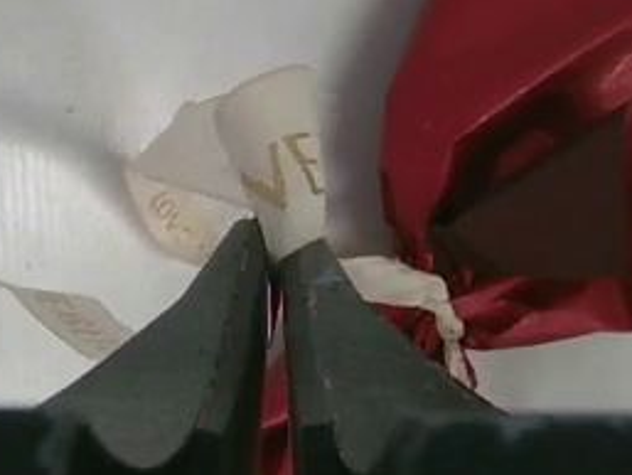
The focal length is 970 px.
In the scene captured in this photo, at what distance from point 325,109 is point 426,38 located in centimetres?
6.3

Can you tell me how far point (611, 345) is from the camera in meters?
0.606

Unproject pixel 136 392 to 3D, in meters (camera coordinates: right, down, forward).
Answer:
(-0.015, 0.013, 0.082)

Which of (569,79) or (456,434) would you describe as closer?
(456,434)

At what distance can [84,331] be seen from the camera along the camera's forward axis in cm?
43.6

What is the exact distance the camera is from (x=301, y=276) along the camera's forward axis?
11.7cm

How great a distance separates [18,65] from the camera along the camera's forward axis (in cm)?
40.6

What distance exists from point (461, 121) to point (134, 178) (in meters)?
0.153

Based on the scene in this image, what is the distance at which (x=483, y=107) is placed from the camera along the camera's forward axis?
0.443 meters

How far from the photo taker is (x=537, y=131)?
466 millimetres

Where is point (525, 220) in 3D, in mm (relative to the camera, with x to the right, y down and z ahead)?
(91, -8, 426)

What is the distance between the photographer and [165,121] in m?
0.444

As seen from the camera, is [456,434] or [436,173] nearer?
[456,434]

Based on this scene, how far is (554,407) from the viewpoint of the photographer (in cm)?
58.6

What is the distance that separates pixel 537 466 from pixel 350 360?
58 millimetres

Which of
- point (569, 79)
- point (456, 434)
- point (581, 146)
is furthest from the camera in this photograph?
point (569, 79)

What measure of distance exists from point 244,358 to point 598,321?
41.7cm

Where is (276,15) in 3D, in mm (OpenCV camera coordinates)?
(-20, -109, 465)

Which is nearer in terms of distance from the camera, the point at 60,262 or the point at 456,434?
the point at 456,434

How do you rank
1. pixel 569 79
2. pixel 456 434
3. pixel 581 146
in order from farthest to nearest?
pixel 569 79
pixel 581 146
pixel 456 434

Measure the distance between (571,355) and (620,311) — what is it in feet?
0.343

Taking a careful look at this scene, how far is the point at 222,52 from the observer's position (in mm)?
454

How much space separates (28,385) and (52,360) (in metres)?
0.015
